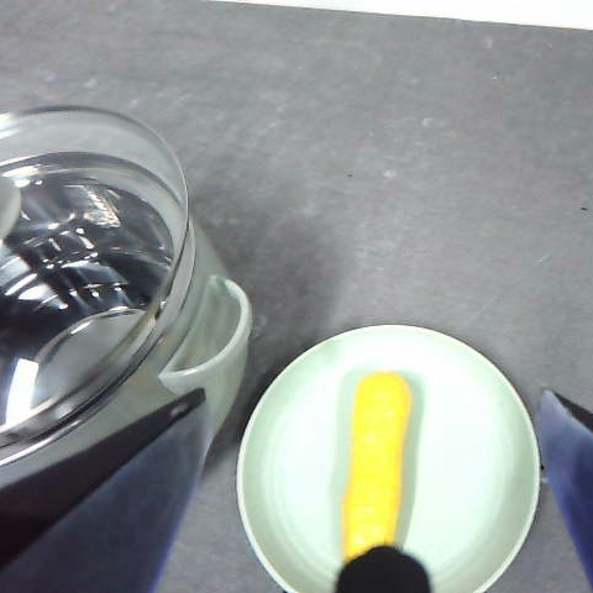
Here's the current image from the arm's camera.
### Compared with the corn, does the lid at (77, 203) have more room between it and the photo's top edge?
no

### Camera's-eye view: which sideways move, left or right, would risk hitting the lid?
left

### Which of the corn or the lid does not have the other one to its right, from the camera's view?
the corn

### If a horizontal line sweeps down the photo from its top edge, which would it touch first, the corn or the lid?
the lid

